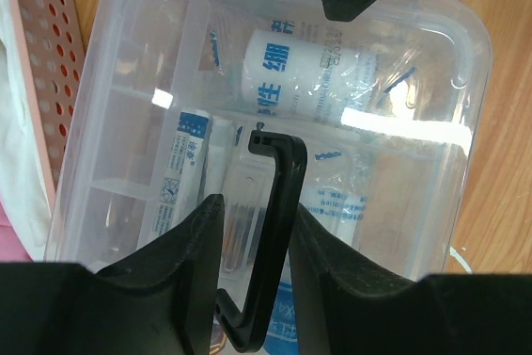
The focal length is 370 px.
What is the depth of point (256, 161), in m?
0.154
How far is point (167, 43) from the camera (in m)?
0.163
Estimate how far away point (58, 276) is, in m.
0.034
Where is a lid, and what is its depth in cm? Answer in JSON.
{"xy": [211, 49], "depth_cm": 15.9}
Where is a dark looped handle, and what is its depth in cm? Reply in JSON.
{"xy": [245, 328], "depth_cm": 11.9}
